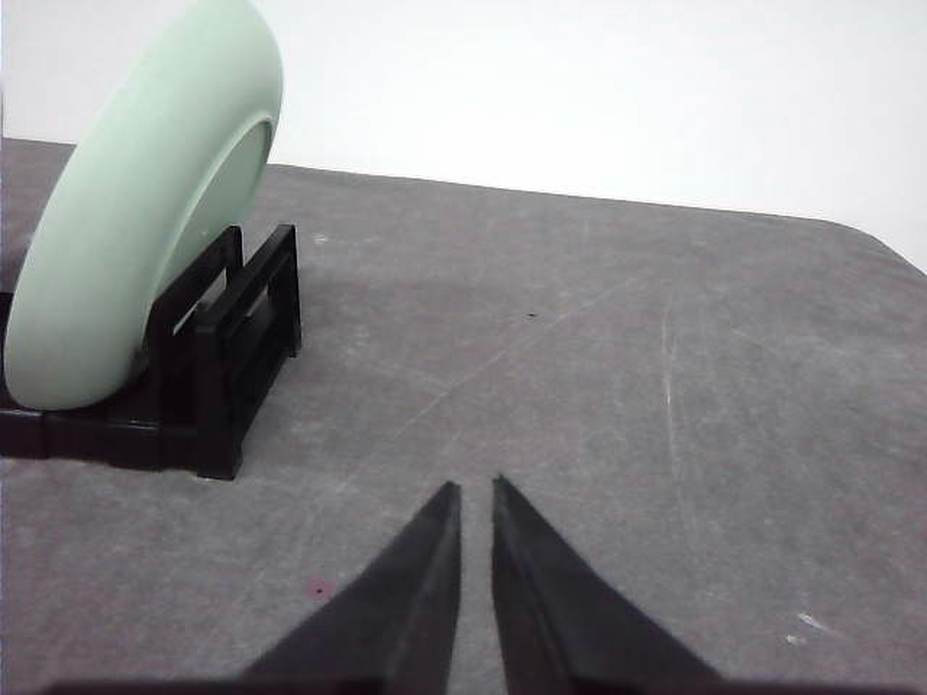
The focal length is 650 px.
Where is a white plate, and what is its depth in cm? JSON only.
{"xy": [165, 173], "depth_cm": 22.2}
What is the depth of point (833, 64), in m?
0.644
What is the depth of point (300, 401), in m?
0.349
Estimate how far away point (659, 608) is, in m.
0.259
